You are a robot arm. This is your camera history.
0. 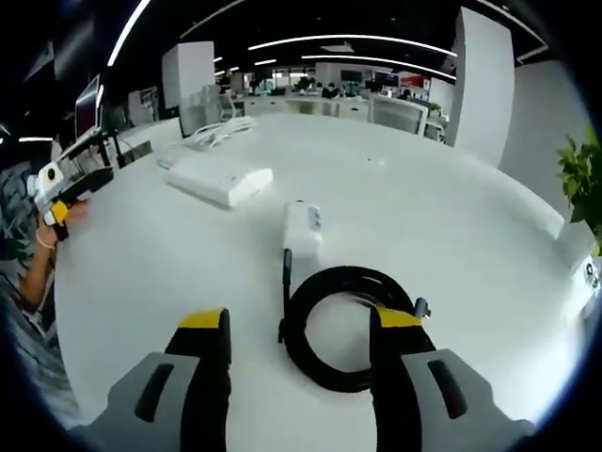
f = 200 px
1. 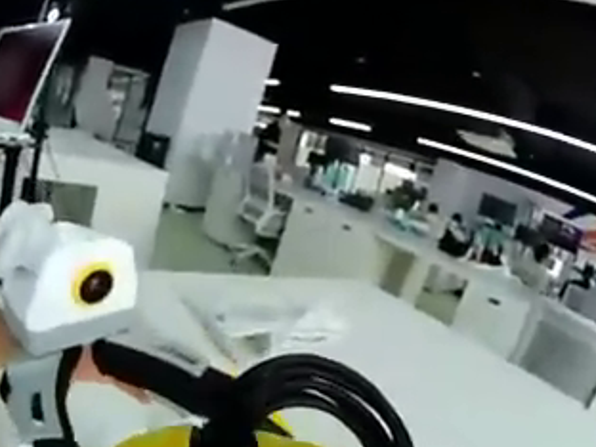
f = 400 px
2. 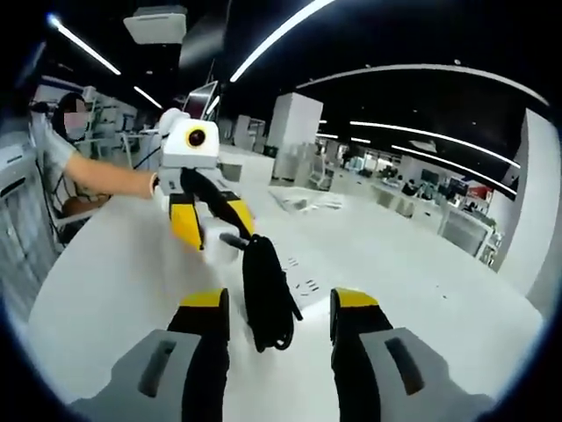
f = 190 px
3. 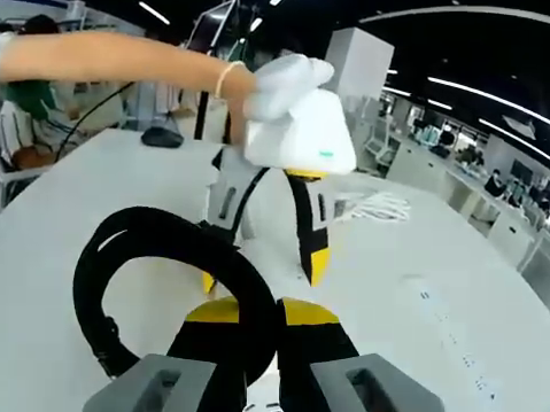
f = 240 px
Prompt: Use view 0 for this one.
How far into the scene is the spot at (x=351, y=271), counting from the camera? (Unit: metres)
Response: The picture puts the spot at (x=351, y=271) at a depth of 0.15 m.

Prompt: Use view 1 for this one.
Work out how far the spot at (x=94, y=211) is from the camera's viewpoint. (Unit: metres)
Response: The camera sees the spot at (x=94, y=211) at a depth of 1.92 m.

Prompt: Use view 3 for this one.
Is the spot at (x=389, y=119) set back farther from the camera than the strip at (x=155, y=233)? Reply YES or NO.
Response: YES

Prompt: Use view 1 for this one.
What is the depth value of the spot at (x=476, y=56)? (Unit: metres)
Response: In camera coordinates, the spot at (x=476, y=56) has a depth of 3.46 m.

